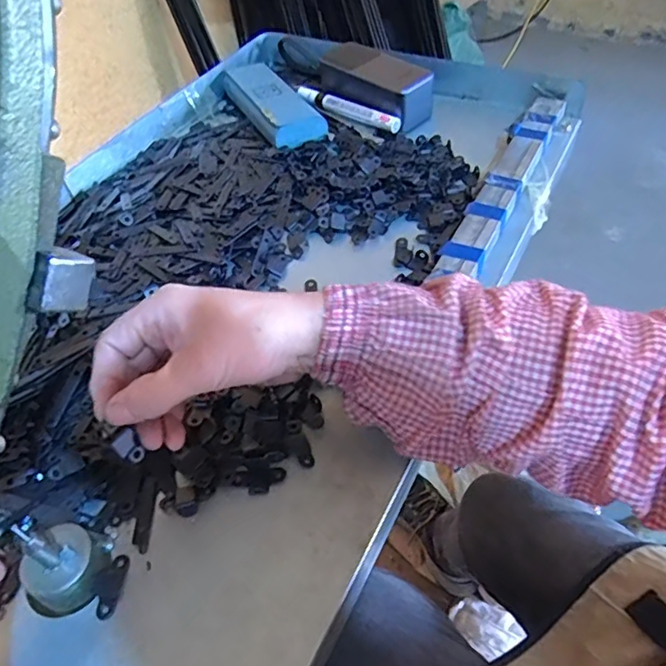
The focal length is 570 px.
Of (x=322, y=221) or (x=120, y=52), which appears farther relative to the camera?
(x=120, y=52)

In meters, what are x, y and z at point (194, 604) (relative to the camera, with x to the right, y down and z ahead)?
(-0.077, 0.151, 0.313)

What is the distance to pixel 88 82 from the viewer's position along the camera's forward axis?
1261 mm

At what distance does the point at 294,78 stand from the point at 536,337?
1.761 feet

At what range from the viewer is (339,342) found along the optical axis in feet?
1.009

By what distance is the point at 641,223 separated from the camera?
165.8 cm

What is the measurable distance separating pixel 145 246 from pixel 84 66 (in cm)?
100.4

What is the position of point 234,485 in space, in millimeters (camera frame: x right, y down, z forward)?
(-61, 96, 354)

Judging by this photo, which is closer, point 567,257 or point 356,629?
point 356,629

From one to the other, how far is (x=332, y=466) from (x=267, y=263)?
0.195 metres

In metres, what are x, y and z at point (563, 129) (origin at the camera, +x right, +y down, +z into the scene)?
(0.235, -0.208, 0.576)

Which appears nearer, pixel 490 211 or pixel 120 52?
pixel 490 211

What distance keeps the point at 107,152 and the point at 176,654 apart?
1.509 feet

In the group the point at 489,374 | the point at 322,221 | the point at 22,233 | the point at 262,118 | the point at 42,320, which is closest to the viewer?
the point at 22,233

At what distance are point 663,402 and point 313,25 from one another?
153.8cm

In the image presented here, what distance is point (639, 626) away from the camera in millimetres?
487

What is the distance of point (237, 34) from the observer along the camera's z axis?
165.8 cm

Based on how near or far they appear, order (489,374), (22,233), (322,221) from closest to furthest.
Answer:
(22,233), (489,374), (322,221)

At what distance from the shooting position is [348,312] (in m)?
0.309

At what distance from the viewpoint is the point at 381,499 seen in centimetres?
34.2

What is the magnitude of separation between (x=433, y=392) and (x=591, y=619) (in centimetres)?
36.3

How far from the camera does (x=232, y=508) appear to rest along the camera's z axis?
345 millimetres

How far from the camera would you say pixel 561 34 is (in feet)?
7.734
